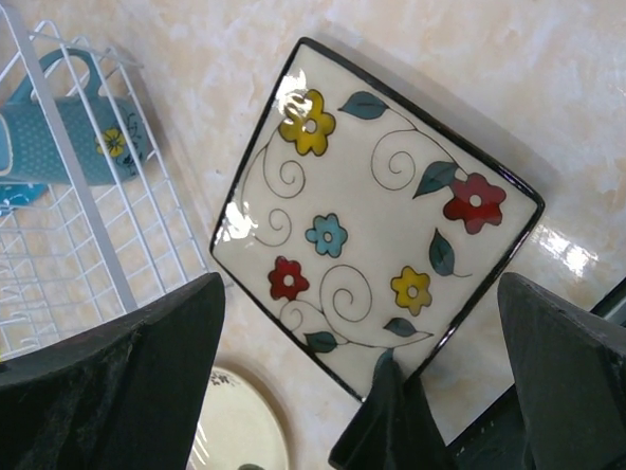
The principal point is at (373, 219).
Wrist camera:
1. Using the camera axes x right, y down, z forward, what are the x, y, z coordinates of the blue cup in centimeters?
(-26.9, -5.6, 34.0)
